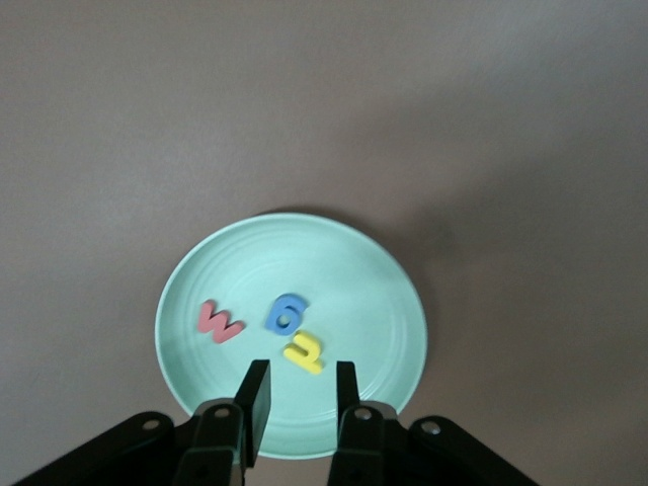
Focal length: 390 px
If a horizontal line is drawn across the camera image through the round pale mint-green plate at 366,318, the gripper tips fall below it.
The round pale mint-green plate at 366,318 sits 14.7 centimetres from the gripper's fingertips.
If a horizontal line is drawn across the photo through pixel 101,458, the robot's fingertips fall above it.
